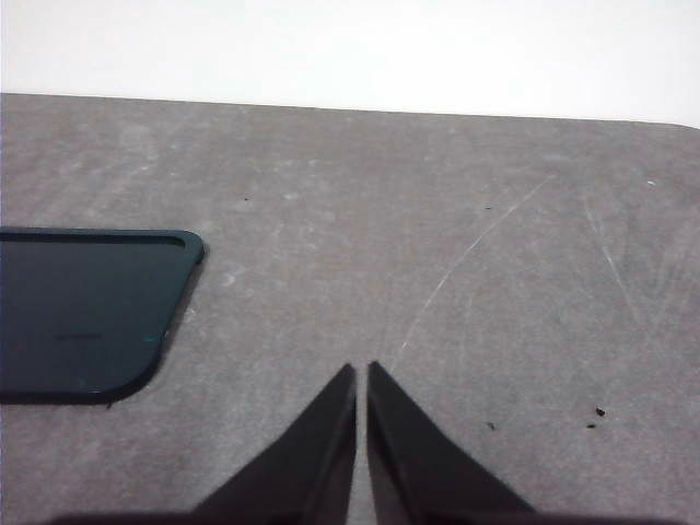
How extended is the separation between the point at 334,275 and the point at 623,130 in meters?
0.524

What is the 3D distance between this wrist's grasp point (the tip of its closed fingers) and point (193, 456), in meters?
0.146

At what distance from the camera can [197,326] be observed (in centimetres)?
30.4

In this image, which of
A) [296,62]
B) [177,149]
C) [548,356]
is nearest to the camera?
[548,356]

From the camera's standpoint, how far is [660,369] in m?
0.295

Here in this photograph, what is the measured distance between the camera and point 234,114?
25.21 inches

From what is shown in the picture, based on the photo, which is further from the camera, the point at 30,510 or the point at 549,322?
the point at 549,322

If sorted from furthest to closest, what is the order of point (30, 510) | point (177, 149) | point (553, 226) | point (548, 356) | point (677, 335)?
1. point (177, 149)
2. point (553, 226)
3. point (677, 335)
4. point (548, 356)
5. point (30, 510)

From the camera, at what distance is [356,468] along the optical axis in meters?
0.230

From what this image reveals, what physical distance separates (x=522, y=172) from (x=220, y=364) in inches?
15.42

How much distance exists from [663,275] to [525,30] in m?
0.389

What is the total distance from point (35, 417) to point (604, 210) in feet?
1.531

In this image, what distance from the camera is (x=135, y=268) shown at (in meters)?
0.346

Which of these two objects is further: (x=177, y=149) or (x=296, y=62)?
(x=296, y=62)

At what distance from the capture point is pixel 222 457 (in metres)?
0.231

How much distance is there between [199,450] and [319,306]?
12.0 centimetres

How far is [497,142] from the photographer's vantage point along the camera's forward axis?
0.606m

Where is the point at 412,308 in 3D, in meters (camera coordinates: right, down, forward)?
(0.036, 0.032, 0.329)

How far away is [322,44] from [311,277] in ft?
1.315

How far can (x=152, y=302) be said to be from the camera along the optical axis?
0.316 m

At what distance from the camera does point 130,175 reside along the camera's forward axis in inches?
18.65

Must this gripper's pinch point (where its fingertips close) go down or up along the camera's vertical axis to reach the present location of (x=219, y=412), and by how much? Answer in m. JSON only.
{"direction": "down", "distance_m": 0.048}

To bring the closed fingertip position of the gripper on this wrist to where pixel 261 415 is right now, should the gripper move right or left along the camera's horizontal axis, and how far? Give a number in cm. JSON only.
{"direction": "left", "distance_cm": 5.0}

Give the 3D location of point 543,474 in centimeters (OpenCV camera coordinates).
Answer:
(8.6, 10.0, 23.2)

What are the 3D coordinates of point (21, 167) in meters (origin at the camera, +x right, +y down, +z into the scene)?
(-0.324, -0.089, 0.475)

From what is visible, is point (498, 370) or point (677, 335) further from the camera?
point (677, 335)

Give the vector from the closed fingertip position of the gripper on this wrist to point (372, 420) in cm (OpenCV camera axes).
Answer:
(0.2, 0.5, -1.8)
